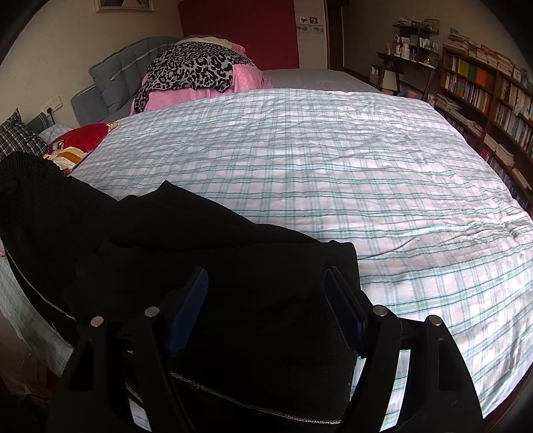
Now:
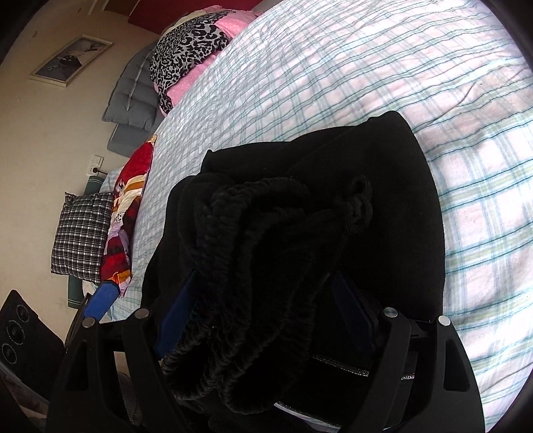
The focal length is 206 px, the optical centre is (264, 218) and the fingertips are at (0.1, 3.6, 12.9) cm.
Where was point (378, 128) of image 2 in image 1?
[336, 250]
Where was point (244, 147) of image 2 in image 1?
[201, 198]
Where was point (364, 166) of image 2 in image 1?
[321, 275]
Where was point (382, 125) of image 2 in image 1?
[340, 249]
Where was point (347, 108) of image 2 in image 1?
[309, 218]
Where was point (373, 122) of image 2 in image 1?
[334, 245]
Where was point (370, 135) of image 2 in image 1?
[330, 253]
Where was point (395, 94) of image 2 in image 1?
[351, 225]
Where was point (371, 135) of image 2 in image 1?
[331, 253]
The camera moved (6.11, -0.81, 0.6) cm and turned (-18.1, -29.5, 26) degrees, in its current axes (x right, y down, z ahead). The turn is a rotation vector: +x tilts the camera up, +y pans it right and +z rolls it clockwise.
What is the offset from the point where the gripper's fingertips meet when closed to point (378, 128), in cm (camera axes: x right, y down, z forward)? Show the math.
Match in image 1: (336, 250)
Lens distortion: too large to triangulate
Depth: about 11.2 cm
Right of the camera: about 7.6 cm
Down from the camera: about -6.0 cm
From the fingertips = (right, down, depth) - fingertips = (7.6, -6.0, 11.2) - (0.1, 3.6, 12.9) = (7.5, -9.6, -1.7) cm
Between the fingers? no
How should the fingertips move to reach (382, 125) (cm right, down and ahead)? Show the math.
Match in image 1: (340, 249)
Lens distortion: too large to triangulate
Depth: about 11.0 cm
Right of the camera: about 7.9 cm
Down from the camera: about -6.2 cm
From the fingertips = (right, down, depth) - fingertips = (7.9, -6.2, 11.0) - (0.1, 3.6, 12.9) = (7.8, -9.8, -1.9) cm
Between the fingers? no
